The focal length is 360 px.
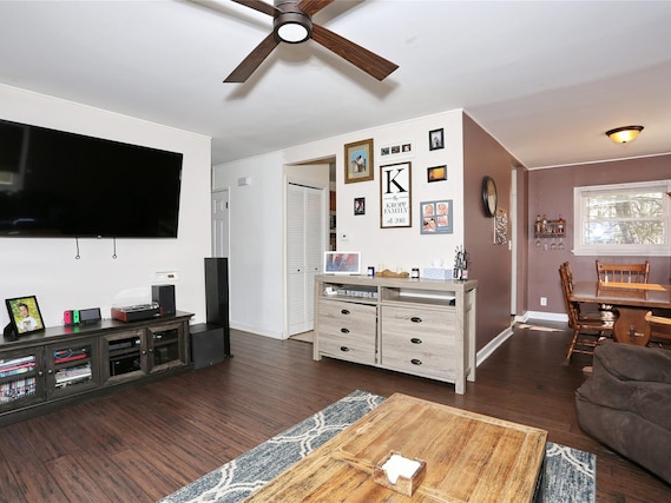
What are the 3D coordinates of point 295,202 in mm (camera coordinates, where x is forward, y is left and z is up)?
(4898, 550, 675)

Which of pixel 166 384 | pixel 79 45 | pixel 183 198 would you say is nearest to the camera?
pixel 79 45

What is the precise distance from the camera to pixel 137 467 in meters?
2.00

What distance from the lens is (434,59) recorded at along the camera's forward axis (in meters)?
2.49

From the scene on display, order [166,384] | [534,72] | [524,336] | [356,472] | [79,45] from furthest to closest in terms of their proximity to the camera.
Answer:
[524,336] → [166,384] → [534,72] → [79,45] → [356,472]

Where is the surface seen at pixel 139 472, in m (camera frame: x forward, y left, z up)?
(1.95, 1.07, -1.21)

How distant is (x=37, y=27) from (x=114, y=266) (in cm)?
200

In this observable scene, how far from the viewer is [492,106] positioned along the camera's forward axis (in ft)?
11.0

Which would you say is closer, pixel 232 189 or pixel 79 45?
pixel 79 45

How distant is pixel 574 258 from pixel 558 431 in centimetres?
430

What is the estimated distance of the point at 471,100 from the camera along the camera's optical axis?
322 centimetres

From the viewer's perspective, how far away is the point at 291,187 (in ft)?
15.9

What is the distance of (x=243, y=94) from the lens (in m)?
3.00

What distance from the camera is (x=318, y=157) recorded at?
4.45 m

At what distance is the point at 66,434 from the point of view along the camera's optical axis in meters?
2.34

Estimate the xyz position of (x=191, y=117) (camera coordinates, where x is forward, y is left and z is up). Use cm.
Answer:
(350, 141, 132)

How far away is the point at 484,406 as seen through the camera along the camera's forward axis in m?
2.78

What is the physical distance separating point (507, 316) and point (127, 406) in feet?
15.0

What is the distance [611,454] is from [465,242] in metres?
1.89

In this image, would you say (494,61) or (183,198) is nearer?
(494,61)

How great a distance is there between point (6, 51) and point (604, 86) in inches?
171

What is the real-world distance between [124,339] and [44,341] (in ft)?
1.94

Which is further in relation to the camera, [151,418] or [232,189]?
[232,189]
